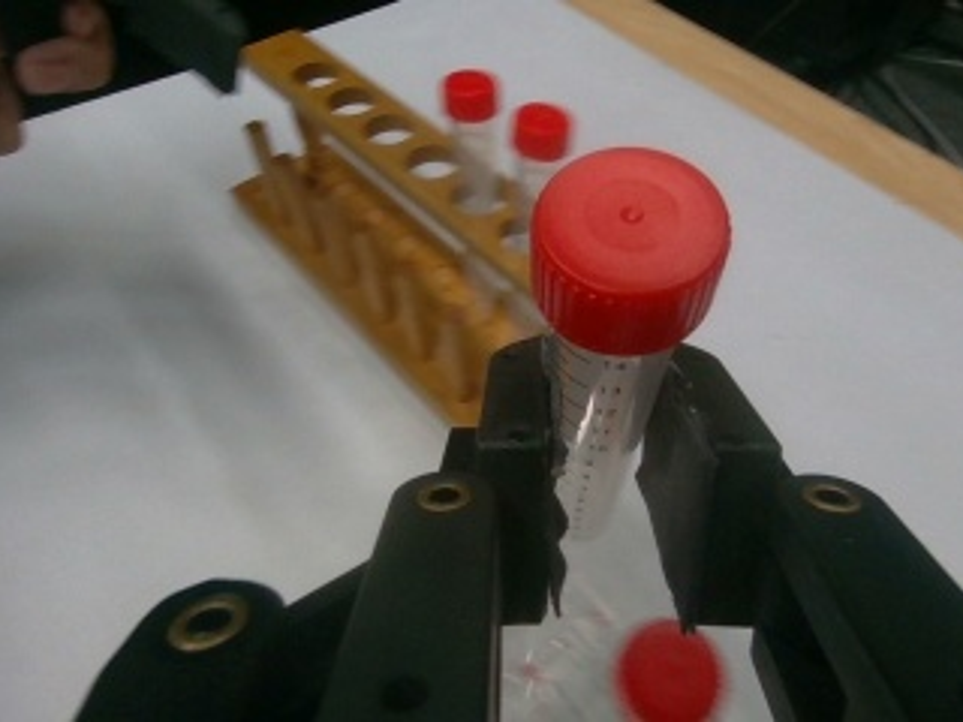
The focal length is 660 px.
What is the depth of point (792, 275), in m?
0.363
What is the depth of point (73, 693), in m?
0.227
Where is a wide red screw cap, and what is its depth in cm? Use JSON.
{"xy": [470, 94], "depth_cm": 22.6}
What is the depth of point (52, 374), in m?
0.306
